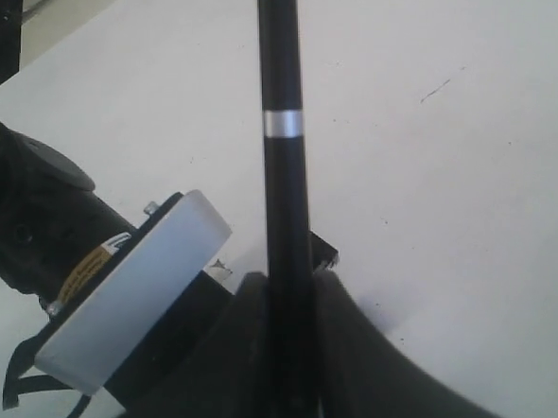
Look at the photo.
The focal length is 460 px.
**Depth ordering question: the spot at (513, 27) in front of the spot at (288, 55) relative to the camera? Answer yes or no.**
No.

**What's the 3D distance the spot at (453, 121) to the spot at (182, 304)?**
~22.6 centimetres.

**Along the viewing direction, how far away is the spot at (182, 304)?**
~20.8 centimetres.

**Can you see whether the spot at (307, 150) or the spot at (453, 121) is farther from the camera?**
The spot at (307, 150).

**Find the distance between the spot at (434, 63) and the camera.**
~36.8 centimetres.

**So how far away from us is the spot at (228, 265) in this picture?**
~34.0 centimetres.

